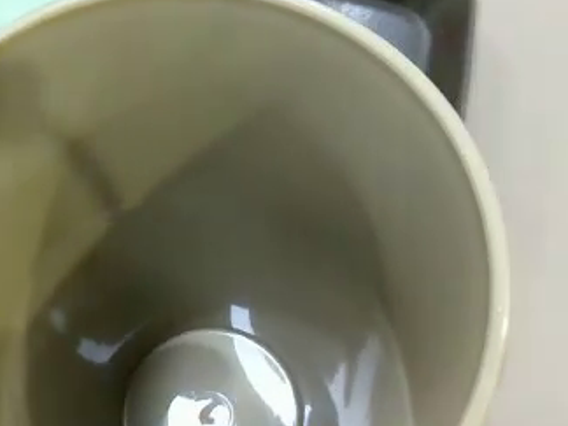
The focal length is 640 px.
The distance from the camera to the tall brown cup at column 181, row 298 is 18.0 centimeters.
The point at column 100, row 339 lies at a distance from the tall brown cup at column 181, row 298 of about 2.6 centimeters.
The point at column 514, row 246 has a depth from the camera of 27.7 centimeters.
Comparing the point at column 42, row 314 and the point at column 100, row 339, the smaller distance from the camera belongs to the point at column 42, row 314.
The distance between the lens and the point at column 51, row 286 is 14.8 centimeters.
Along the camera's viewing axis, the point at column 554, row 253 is 27.5 centimeters out.
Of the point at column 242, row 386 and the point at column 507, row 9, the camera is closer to the point at column 242, row 386.
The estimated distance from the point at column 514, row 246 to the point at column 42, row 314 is 20.9 centimeters.
